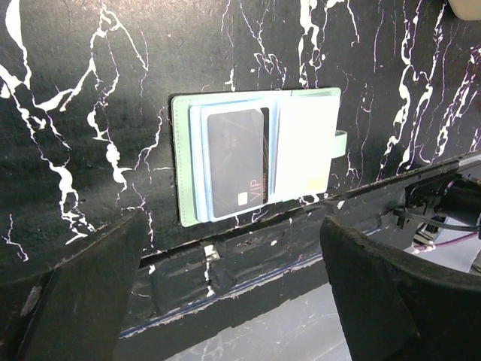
Centering the tool tip on the card holder at (308, 143) calls for a sideways translation of 7 centimetres to the right.
To be level with the card holder at (308, 143), the gripper must still advance 11 centimetres.
